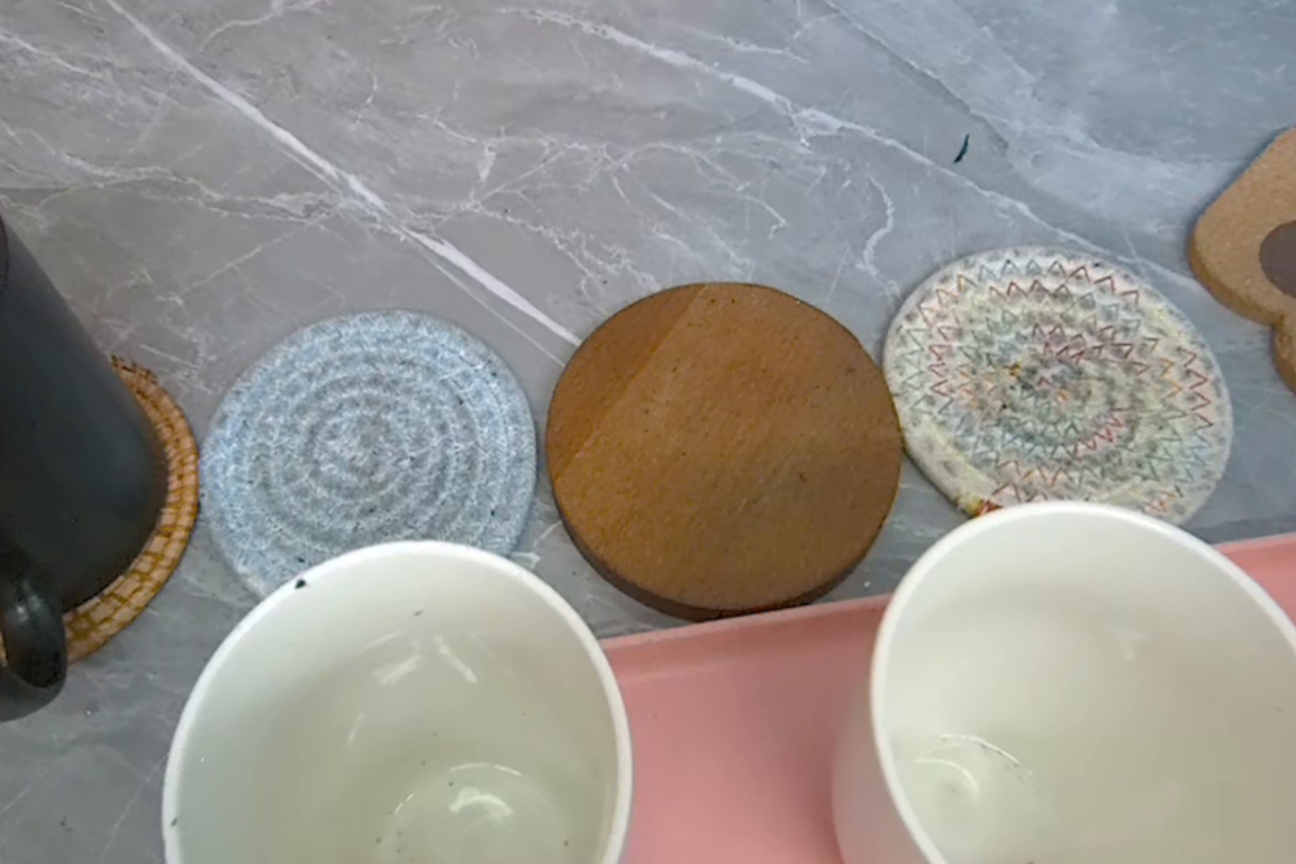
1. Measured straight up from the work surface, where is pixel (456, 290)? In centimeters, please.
0.0 centimetres
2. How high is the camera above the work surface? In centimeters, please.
29.0 centimetres
